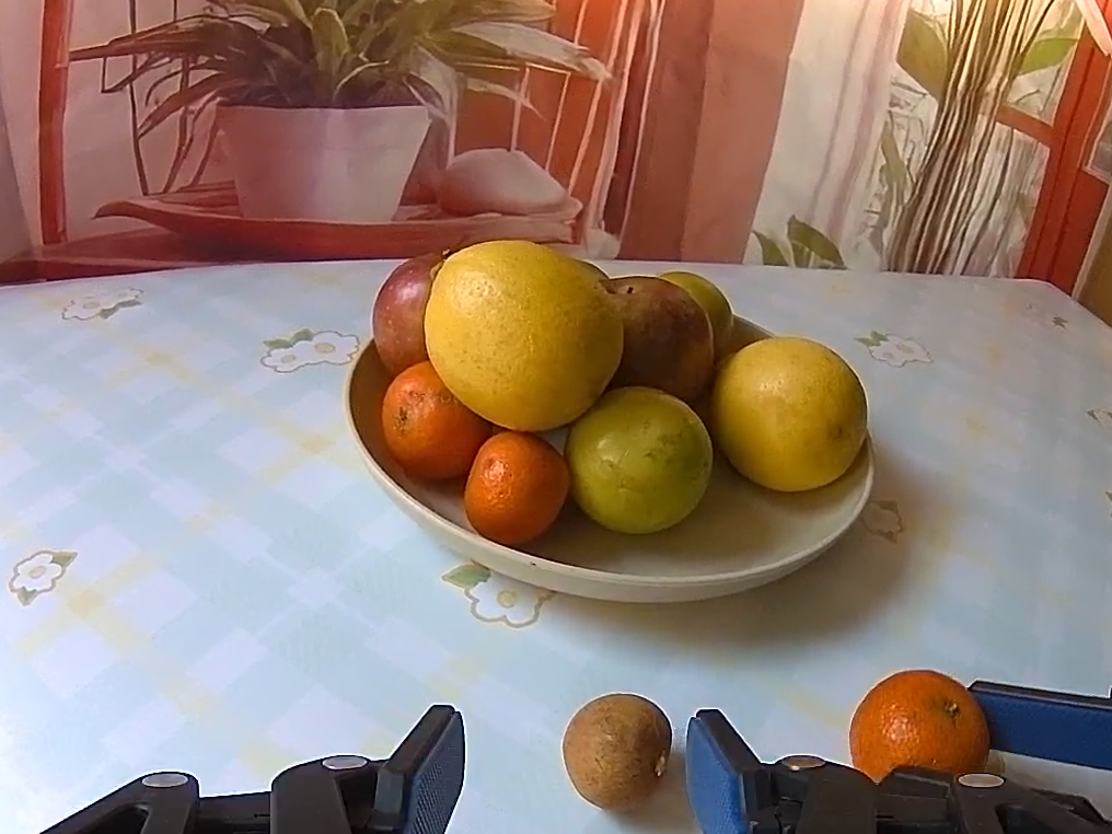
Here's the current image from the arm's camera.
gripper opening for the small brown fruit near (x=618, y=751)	2.5 cm
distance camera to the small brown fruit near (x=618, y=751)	17.2 cm
